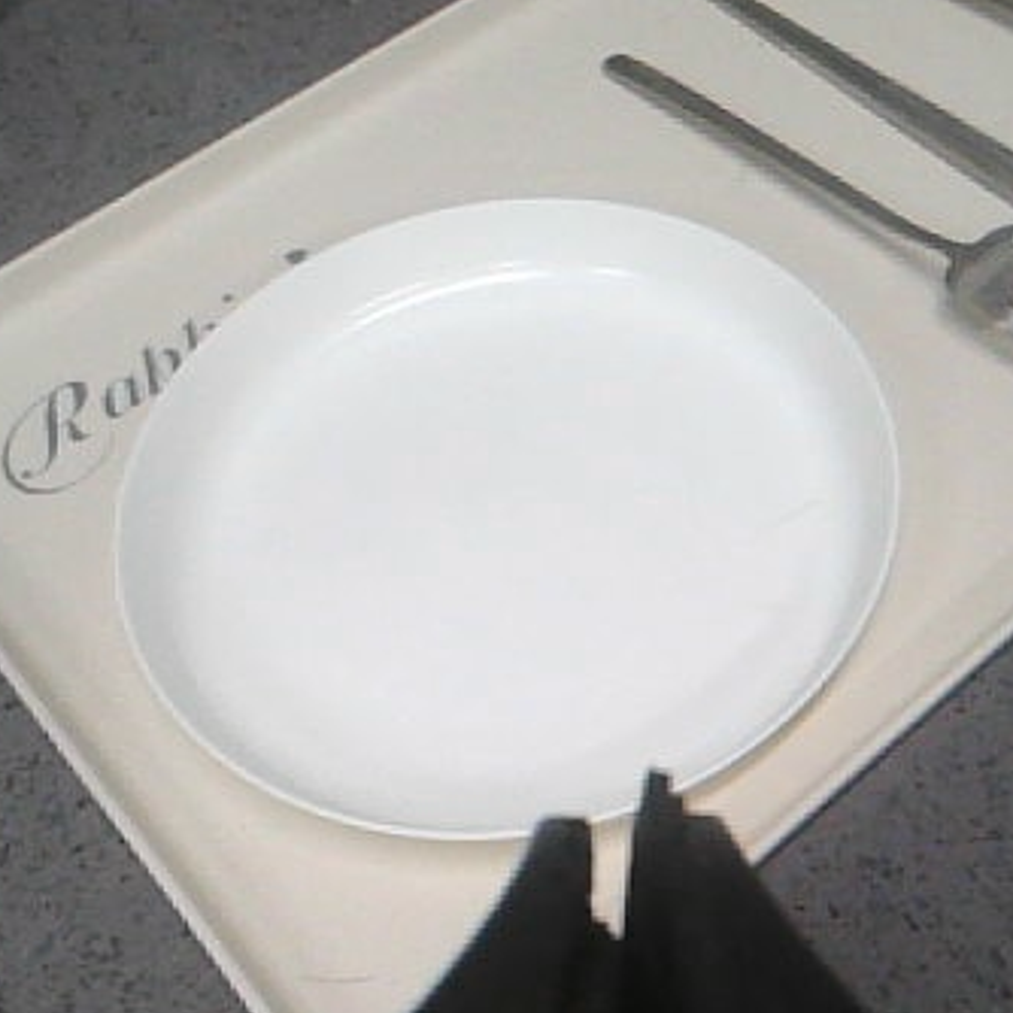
the round white plate located at (x=508, y=514) depth (from camera): 0.36 m
width of the round white plate located at (x=508, y=514) in scene: 0.18 m
d(the round white plate located at (x=508, y=514), the fork located at (x=1008, y=292)): 0.14 m
